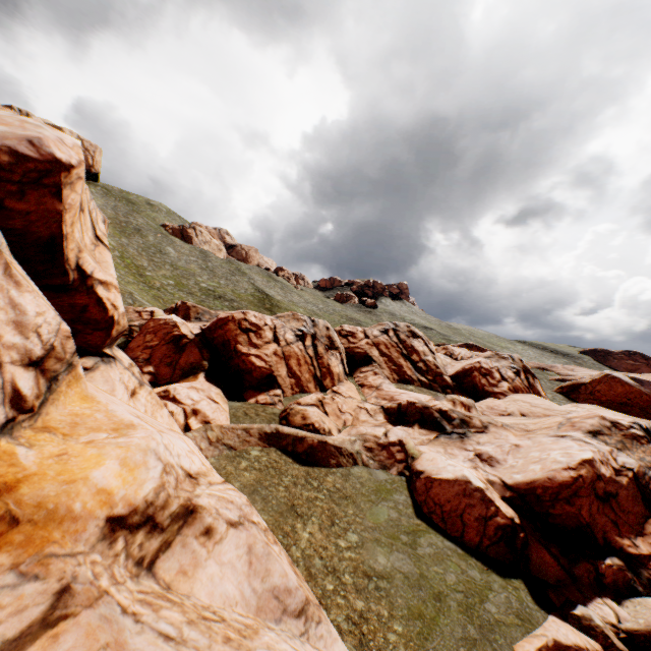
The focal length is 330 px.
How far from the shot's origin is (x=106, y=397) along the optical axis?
36.2ft

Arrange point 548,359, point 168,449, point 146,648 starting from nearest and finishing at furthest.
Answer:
point 146,648
point 168,449
point 548,359

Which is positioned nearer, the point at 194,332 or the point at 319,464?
the point at 319,464

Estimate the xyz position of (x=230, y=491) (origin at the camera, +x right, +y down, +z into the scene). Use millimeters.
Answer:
(-3136, 5485, 10734)

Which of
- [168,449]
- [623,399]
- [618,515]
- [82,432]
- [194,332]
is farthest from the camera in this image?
[623,399]

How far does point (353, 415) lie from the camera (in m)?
27.0

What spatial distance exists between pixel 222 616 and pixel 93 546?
3.20 m

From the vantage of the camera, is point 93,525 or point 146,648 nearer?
point 146,648

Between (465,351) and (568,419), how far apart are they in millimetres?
33526

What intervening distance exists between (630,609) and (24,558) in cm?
2116

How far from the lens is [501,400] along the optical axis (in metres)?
37.1

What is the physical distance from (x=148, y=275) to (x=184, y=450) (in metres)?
48.6

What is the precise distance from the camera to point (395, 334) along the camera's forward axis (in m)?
43.8

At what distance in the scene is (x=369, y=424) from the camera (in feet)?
86.7

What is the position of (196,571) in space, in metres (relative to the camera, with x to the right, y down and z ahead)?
(-3.14, 5.99, 7.93)

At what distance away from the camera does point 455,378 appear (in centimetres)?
4162

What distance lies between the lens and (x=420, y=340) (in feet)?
147

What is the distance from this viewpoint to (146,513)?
309 inches

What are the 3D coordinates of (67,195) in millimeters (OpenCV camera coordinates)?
(-8850, -4451, 11172)

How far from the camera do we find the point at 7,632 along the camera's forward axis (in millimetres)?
5164

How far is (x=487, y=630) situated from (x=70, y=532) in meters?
14.5

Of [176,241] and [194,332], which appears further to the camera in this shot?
[176,241]

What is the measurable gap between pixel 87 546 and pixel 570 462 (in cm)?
2118
